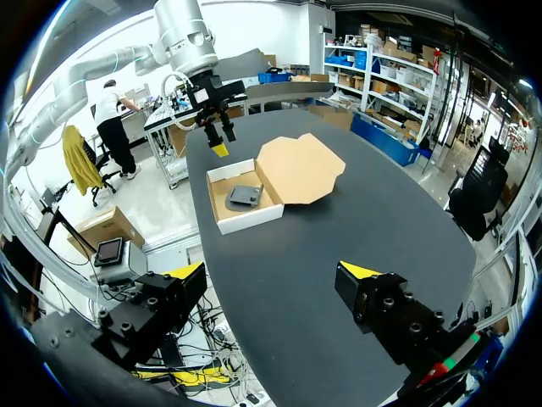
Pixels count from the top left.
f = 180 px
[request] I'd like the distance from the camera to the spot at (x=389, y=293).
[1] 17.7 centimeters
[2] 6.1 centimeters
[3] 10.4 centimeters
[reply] [2]
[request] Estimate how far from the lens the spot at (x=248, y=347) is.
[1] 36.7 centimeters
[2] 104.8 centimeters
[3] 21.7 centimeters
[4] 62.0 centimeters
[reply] [3]
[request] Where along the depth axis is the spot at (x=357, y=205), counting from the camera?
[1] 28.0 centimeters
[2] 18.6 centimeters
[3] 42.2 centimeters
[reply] [3]
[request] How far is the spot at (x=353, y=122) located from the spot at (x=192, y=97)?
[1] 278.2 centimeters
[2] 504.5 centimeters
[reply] [1]
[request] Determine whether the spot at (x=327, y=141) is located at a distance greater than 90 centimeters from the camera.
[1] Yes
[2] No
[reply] [2]
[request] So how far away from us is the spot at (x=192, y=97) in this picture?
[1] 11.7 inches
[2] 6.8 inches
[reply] [1]
